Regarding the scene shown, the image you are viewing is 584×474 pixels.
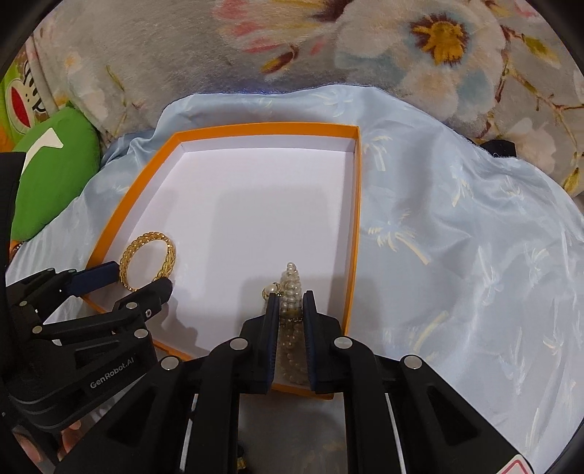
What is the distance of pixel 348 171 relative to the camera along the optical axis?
0.192 meters

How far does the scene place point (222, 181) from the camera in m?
0.207

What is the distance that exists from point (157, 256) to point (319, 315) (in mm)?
144

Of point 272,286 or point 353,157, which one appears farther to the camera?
point 353,157

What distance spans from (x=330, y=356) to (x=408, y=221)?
0.135 meters

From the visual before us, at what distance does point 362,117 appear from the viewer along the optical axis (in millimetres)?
204

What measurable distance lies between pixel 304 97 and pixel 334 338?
9.25 inches

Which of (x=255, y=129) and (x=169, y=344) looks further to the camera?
(x=255, y=129)

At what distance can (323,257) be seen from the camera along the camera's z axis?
0.497ft

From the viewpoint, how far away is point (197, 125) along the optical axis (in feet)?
0.794

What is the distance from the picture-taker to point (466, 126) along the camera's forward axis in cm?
21.4

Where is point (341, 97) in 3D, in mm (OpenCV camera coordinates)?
(52, -161, 205)

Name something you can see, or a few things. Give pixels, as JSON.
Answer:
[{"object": "pearl bracelet", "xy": [290, 288]}]

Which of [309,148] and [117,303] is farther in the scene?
[309,148]

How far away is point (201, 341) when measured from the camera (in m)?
0.126

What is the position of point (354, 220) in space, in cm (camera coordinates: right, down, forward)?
(4.1, -1.6, 14.8)

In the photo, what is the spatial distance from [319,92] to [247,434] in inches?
11.88

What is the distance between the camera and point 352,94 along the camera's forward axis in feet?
0.668
